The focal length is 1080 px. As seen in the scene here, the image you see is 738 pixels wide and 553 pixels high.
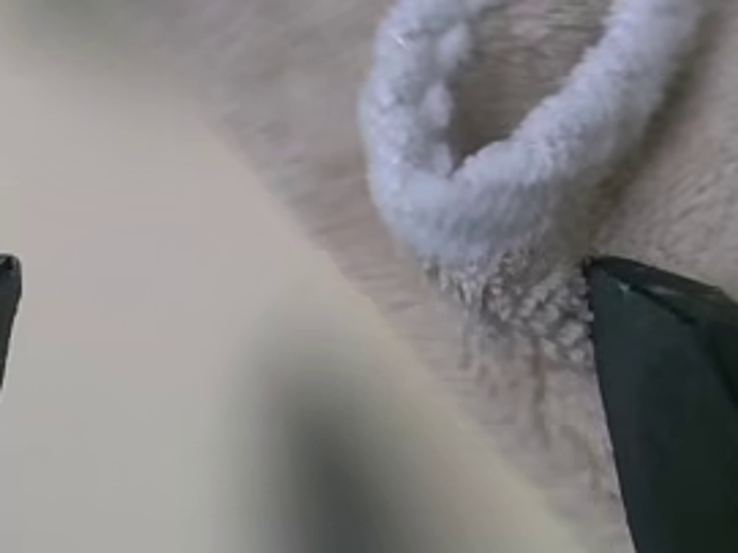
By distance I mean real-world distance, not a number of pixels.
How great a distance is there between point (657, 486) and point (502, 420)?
0.04 metres

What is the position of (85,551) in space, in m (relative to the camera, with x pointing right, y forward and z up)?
(-0.044, 0.165, -0.043)

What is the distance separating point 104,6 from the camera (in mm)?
207

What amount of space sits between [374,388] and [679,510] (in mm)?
61

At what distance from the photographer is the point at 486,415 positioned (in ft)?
0.50

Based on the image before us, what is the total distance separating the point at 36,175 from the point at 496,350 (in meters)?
0.10

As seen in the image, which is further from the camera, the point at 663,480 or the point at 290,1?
the point at 290,1

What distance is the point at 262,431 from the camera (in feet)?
0.54

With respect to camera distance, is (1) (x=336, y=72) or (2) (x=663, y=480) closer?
(2) (x=663, y=480)

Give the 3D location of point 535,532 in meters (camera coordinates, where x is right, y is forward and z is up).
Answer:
(0.021, 0.147, -0.033)

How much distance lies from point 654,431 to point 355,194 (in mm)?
70

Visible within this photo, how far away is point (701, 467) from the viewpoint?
10.3cm

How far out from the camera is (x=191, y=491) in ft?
0.54

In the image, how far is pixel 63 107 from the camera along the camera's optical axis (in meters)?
0.20

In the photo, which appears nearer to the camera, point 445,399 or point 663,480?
point 663,480

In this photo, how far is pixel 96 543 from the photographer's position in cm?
16.5

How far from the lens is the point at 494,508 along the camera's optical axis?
0.490ft

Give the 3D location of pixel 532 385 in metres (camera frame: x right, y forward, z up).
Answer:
(0.021, 0.147, -0.014)

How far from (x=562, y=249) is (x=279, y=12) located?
7.3 centimetres

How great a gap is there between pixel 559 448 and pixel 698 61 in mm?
53

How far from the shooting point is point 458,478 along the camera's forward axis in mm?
152
